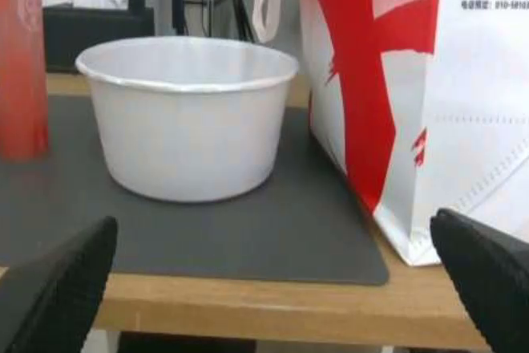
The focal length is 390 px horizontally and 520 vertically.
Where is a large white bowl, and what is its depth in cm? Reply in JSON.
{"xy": [188, 108], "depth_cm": 33.2}
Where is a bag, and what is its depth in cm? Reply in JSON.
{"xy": [463, 16], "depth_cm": 26.7}
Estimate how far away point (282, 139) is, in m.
0.55
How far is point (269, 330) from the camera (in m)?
0.28
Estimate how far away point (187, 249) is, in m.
0.33
